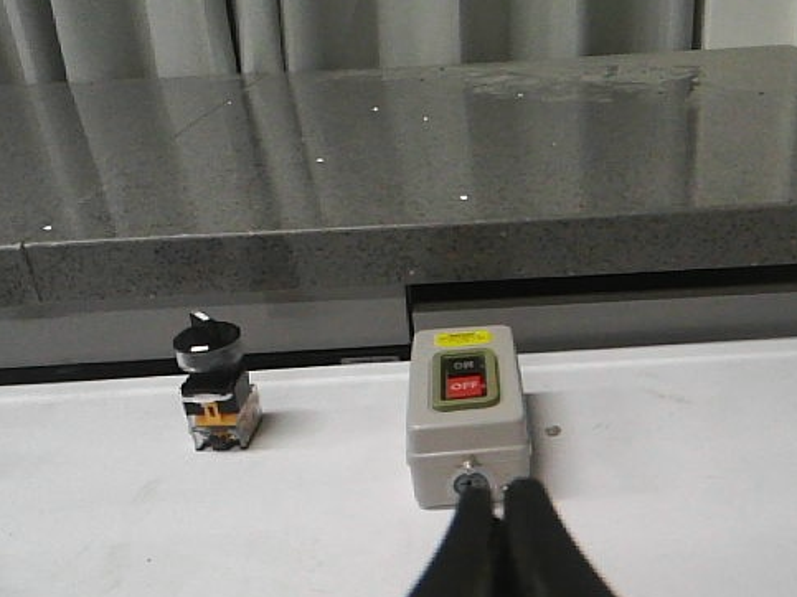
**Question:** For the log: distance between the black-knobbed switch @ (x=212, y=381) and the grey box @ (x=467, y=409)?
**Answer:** 14.4 cm.

